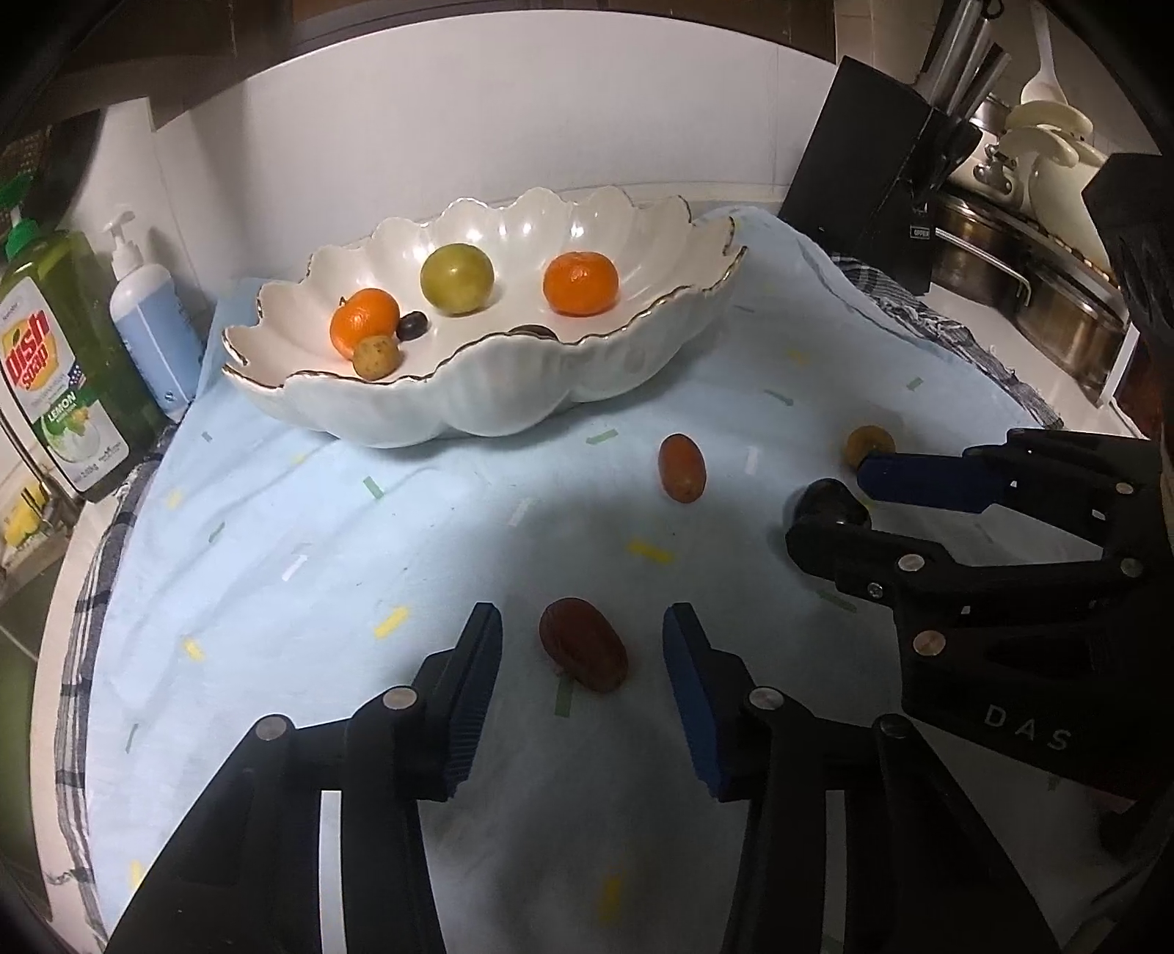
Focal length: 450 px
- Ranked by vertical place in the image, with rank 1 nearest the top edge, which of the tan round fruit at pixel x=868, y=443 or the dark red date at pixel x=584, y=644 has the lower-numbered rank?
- the tan round fruit
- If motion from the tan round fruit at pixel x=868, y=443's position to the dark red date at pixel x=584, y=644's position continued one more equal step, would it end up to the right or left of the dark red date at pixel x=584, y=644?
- left
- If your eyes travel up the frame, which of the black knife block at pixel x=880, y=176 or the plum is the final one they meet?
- the black knife block
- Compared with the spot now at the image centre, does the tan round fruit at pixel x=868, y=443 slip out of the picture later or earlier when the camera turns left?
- earlier
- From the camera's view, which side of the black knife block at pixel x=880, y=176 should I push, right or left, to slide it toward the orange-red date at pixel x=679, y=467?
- right
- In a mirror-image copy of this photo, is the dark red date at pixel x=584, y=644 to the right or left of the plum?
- right
